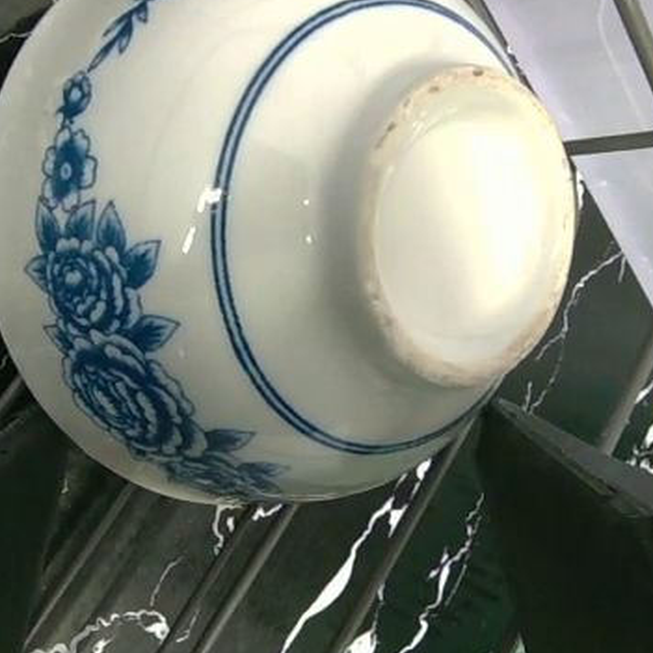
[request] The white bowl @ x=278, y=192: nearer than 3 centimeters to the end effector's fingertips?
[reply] no
